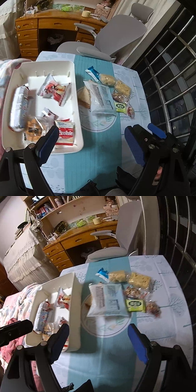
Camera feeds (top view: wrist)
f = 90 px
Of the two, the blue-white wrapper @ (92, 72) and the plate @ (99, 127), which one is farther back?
The blue-white wrapper.
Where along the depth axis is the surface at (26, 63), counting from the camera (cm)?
27.3 cm.
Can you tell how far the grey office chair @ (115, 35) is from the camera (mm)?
644 mm.
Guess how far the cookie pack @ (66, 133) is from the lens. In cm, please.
27.8 cm.
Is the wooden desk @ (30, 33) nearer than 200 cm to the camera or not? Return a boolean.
True
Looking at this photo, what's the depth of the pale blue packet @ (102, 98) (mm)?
362 mm.
